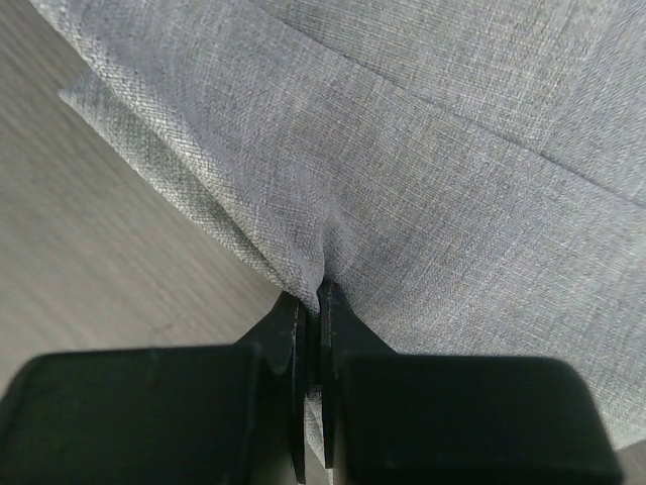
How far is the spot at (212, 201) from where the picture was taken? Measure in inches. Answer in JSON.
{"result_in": 5.0}
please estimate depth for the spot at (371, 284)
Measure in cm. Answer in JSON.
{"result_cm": 15.0}
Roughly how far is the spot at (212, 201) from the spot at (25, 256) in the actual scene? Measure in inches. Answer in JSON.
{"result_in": 3.3}
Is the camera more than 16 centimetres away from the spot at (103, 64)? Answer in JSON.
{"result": false}
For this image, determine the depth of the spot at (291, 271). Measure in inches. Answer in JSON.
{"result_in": 4.7}
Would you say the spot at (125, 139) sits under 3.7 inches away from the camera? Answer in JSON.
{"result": false}
